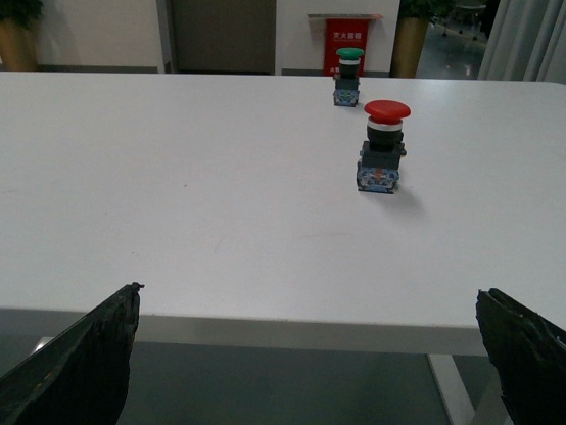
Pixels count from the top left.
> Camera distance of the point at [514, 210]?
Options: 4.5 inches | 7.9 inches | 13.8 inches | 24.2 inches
13.8 inches
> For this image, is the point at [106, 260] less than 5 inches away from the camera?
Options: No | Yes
No
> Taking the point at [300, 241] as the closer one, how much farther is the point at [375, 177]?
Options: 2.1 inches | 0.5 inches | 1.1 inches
2.1 inches
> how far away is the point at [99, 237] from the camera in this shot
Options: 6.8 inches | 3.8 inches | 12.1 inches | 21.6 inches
12.1 inches
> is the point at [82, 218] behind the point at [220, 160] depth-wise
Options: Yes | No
No
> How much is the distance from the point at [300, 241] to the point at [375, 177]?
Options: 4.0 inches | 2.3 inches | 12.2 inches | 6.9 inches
4.0 inches
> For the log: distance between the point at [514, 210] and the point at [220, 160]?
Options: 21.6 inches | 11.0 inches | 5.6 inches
11.0 inches
